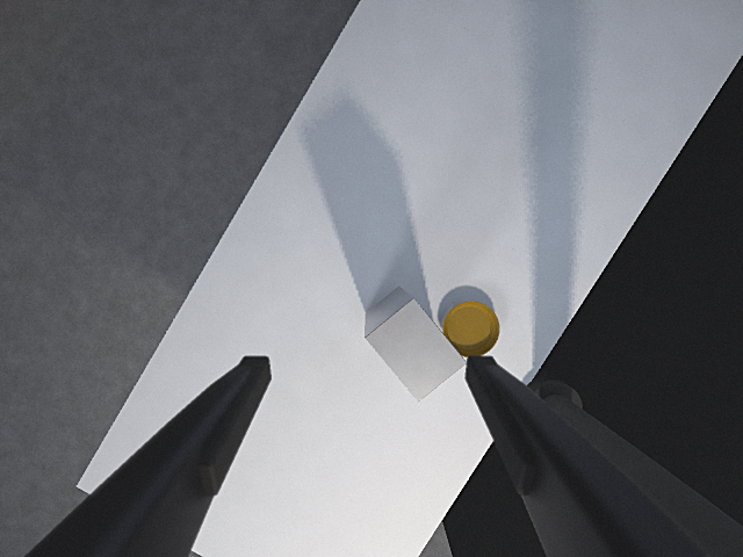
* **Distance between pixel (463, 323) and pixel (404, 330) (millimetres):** 188
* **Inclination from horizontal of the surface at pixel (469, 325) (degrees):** 0
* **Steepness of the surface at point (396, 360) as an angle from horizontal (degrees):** 0
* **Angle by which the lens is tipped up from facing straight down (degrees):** 3
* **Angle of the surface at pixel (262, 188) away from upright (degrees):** 90
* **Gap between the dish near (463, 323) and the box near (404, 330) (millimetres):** 8
